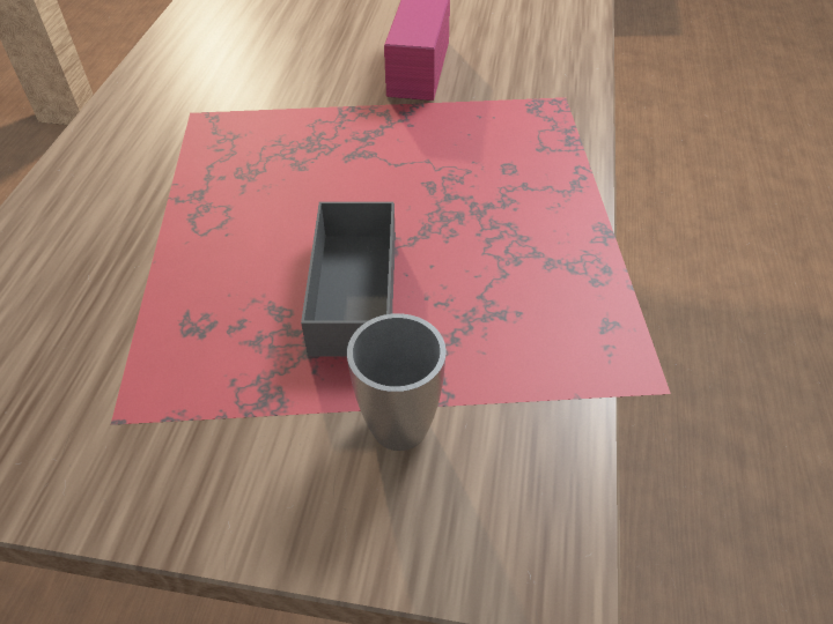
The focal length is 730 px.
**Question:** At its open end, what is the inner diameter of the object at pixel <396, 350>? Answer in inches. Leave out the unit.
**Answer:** 1.9

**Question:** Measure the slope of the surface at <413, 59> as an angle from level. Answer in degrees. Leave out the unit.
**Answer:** 90

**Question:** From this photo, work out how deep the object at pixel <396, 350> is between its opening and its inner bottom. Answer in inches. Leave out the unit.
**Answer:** 3.0

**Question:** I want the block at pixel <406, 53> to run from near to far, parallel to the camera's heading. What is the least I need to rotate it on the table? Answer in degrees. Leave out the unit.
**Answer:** 10

